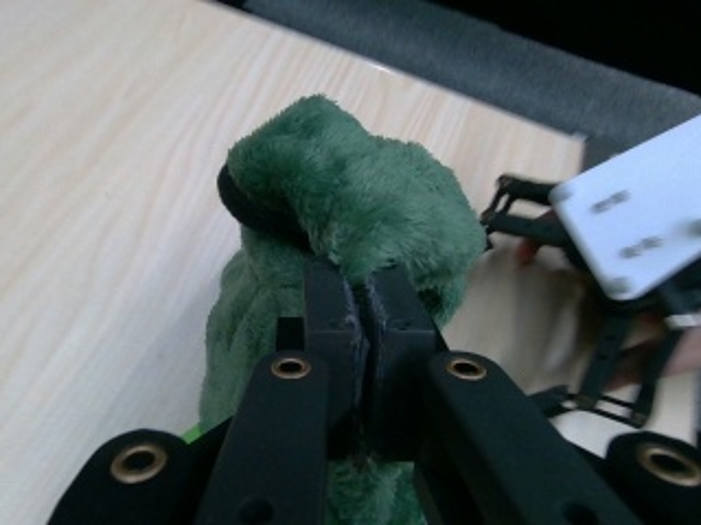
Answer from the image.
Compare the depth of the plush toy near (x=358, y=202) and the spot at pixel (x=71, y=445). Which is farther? The spot at pixel (x=71, y=445)
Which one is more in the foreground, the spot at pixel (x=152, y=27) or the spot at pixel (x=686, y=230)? The spot at pixel (x=686, y=230)
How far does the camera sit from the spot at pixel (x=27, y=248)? 11 in
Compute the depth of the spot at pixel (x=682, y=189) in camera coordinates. 8 in
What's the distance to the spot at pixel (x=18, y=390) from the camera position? 9 in
